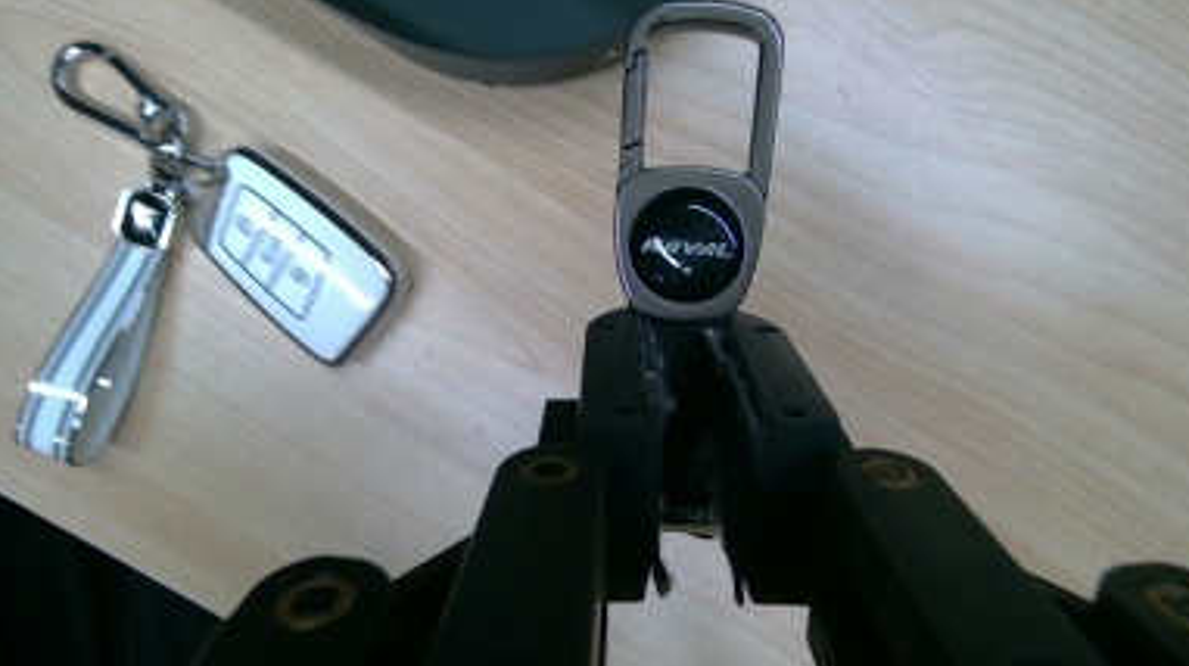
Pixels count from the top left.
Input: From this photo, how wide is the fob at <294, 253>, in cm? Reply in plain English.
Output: The physical width of the fob at <294, 253> comes out to 3.7 cm.
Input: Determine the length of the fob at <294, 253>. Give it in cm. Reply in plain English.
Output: Measured end to end, the fob at <294, 253> is approximately 6.1 cm.
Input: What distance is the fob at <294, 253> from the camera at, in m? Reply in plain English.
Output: Looking through the camera, the fob at <294, 253> is about 0.203 m away.
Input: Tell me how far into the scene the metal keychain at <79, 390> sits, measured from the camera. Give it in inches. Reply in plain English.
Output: The metal keychain at <79, 390> appears at a camera distance of 8.1 in.
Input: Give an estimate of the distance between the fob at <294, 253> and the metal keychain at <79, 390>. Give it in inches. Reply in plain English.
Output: The Euclidean distance from the fob at <294, 253> to the metal keychain at <79, 390> measures 3.1 in.
